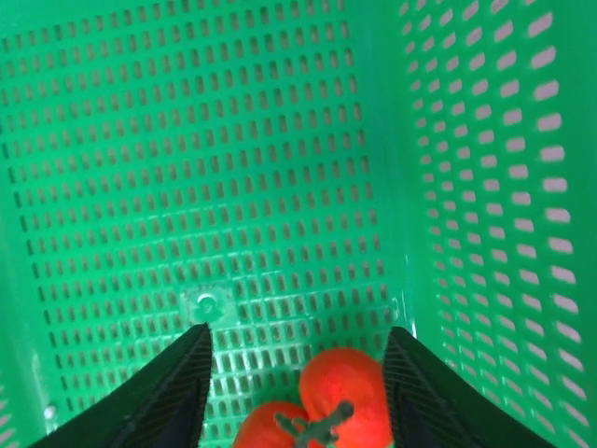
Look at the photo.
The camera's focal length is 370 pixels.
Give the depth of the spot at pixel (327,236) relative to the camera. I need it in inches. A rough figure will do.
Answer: 7 inches
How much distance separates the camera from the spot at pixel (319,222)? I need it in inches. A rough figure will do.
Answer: 7 inches
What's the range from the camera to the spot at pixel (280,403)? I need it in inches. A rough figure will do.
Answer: 7 inches
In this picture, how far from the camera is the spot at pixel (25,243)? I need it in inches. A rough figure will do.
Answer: 7 inches
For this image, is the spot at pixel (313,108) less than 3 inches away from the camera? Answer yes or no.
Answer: No
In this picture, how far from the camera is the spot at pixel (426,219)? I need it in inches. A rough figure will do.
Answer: 6 inches
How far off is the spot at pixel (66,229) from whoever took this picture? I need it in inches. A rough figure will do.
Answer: 7 inches
